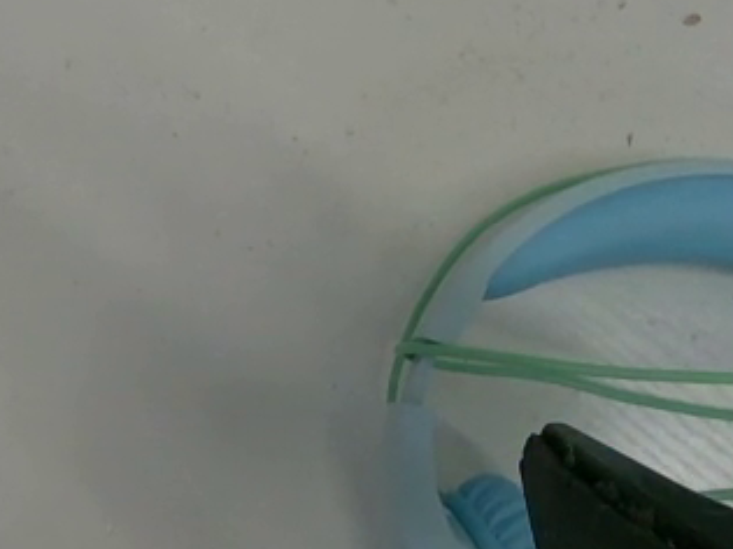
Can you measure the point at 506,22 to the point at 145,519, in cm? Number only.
23.0
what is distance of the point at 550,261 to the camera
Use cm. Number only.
28.0
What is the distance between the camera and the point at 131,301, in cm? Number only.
35.4
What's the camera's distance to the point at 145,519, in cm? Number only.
34.2
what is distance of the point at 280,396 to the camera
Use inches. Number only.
13.4
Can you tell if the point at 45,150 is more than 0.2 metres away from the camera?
yes
